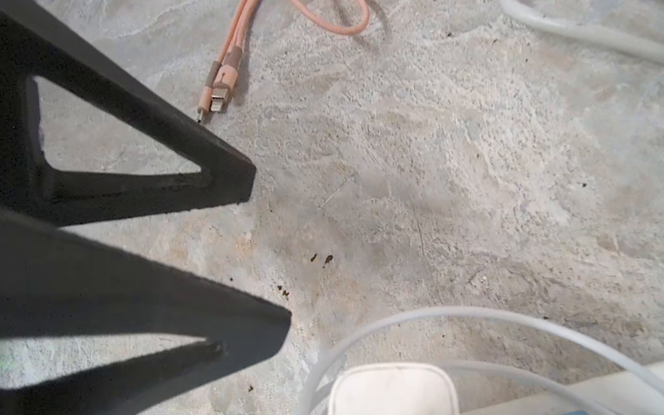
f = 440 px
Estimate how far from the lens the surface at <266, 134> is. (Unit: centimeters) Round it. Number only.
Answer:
27
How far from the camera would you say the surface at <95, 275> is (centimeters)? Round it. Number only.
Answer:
8
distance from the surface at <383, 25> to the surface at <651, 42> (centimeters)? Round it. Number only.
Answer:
14
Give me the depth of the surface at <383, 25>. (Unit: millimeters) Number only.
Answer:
274
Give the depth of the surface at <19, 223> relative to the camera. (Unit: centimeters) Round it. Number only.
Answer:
8
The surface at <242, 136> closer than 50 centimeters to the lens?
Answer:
yes
